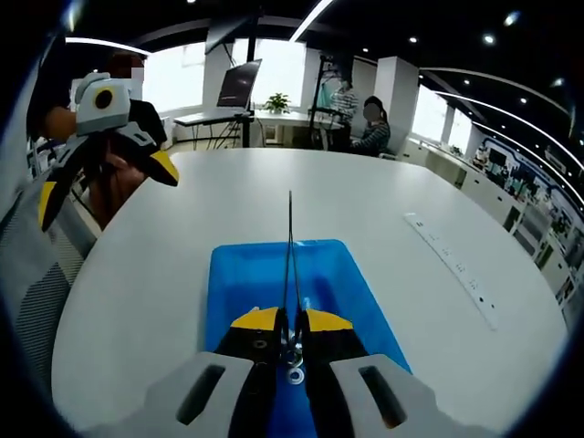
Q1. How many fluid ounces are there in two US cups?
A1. Two US cups hold 16 US fluid ounces.

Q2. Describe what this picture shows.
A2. A gripper with black and yellow fingers holds thin pointed metal tweezers over a blue bin on a white table, with another gripper at the left and people in an office behind.

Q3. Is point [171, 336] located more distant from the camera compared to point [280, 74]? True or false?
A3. false

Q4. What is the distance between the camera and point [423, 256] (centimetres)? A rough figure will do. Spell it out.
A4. twenty-five centimetres

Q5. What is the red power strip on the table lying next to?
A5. The power strip is white, not red; it lies near the table's right edge.

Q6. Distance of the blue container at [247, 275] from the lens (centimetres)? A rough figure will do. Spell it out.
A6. eighteen centimetres

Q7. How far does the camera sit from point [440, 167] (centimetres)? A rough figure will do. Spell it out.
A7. two hundred twenty-two centimetres

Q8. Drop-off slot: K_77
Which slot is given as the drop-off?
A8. K_77

